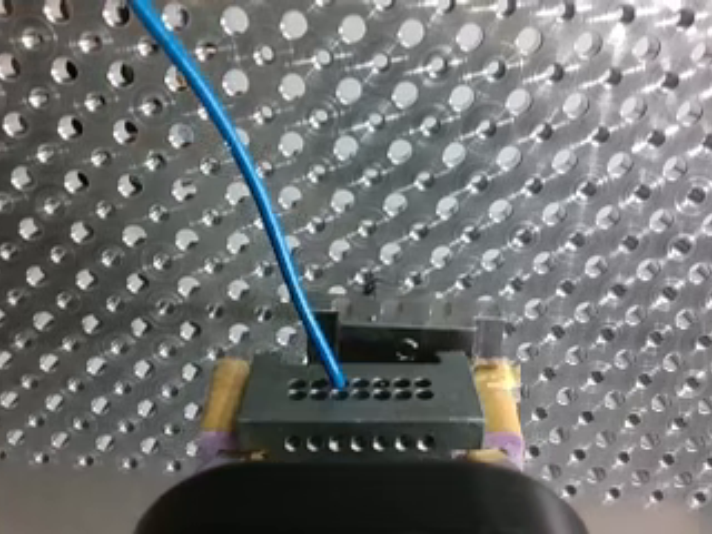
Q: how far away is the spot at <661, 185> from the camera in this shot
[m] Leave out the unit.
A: 0.247
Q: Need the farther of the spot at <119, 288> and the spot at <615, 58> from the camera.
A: spot at <119, 288>
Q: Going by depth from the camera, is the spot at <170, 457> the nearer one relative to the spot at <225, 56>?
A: No
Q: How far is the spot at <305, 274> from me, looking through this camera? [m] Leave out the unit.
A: 0.265
